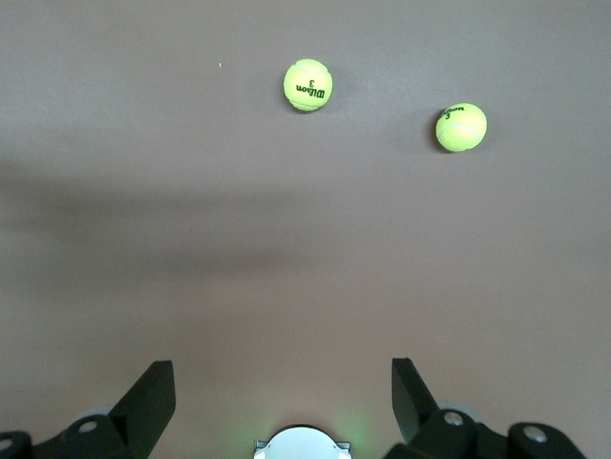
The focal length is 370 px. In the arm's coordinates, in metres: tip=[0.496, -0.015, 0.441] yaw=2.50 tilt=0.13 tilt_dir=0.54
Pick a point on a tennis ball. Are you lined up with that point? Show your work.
Tennis ball: at (308, 81)
Where the gripper would land: (311, 203)
Error right in the picture ≈ -0.002 m
Error up in the picture ≈ 0.176 m
Picture right, in the arm's axes = (cos(yaw), sin(yaw)) = (cos(2.50), sin(2.50)) = (-0.801, 0.598)
Picture up, in the arm's axes = (-sin(yaw), cos(yaw)) = (-0.598, -0.801)
Move = error right · picture right + error up · picture up = -0.002 · (-0.801, 0.598) + 0.176 · (-0.598, -0.801) = (-0.104, -0.142) m
Goal = tip + move = (0.496, -0.015) + (-0.104, -0.142) = (0.392, -0.157) m
Length of the move = √((-0.104)² + (-0.142)²) = 0.176 m
Lined up (within 0.02 m)? 0.176 ≥ 0.02, so no
